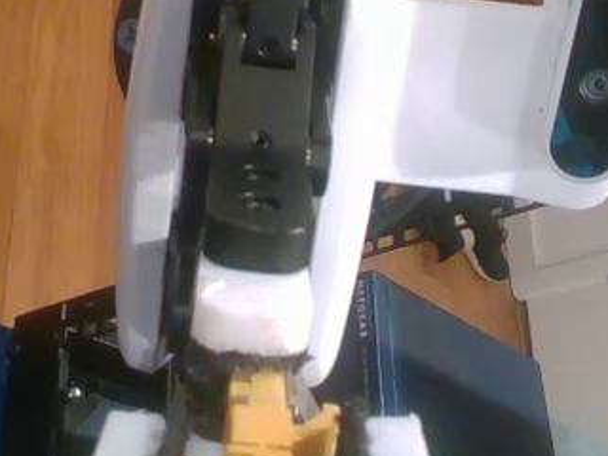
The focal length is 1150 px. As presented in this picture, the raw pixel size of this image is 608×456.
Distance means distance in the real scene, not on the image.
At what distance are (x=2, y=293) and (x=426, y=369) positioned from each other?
147.1 centimetres

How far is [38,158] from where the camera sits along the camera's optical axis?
2136 millimetres

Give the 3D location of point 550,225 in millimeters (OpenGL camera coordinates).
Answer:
(910, 12, -4321)

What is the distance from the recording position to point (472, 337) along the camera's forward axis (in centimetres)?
68.8

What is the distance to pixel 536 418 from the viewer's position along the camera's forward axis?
737mm

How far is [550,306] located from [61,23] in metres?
2.37

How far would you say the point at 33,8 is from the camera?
2233 millimetres

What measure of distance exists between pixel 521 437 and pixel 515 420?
0.01m

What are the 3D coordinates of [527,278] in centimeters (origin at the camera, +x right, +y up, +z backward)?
(81.5, -18.3, -427.2)

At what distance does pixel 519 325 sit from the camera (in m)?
4.26

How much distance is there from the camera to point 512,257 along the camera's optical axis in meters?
4.38

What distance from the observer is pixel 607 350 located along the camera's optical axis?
386.0cm

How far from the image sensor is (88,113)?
2.30 meters

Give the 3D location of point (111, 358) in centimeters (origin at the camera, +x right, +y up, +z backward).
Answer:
(-12.2, -8.2, -73.2)

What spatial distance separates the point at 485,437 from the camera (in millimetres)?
663
